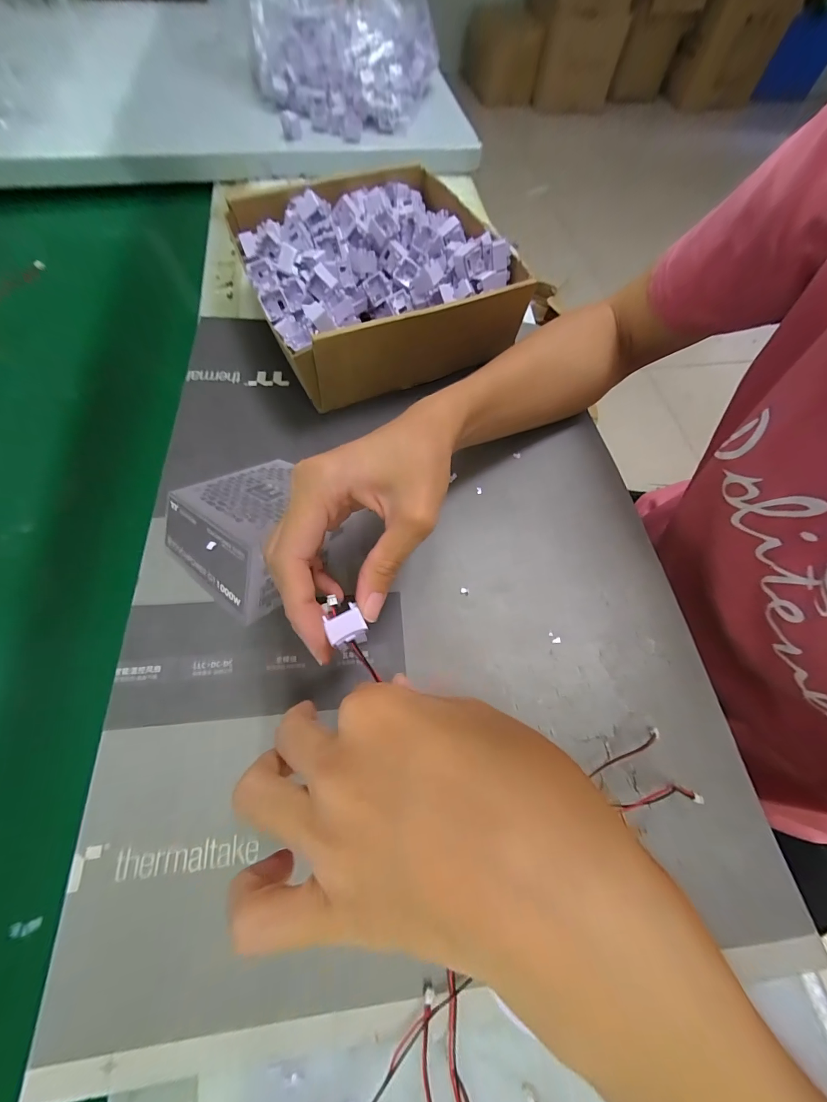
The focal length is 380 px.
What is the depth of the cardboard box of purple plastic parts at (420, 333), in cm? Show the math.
Opposite edges: (293, 371), (550, 286)
Physical size ≈ 24.7 cm
Apparent size = √((550 - 293)² + (371 - 286)²) = 271 px
Depth = focal length · physical size / apparent size = 380 · 24.7 / 271 = 34.6 cm
